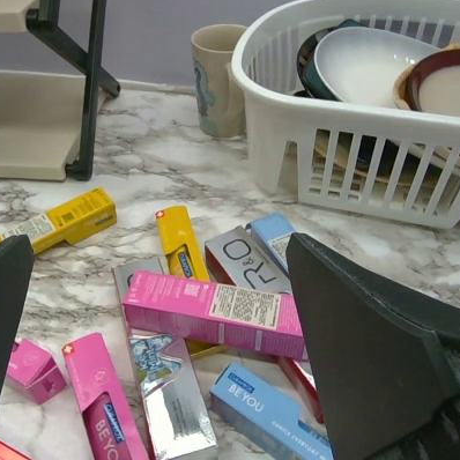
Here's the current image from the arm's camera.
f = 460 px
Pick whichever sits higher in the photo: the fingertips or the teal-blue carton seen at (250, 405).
the fingertips

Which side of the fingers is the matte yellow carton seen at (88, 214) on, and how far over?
9.1 cm to the left

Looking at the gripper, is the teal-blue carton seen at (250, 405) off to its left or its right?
right

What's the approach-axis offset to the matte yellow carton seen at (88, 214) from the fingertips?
22.8 cm

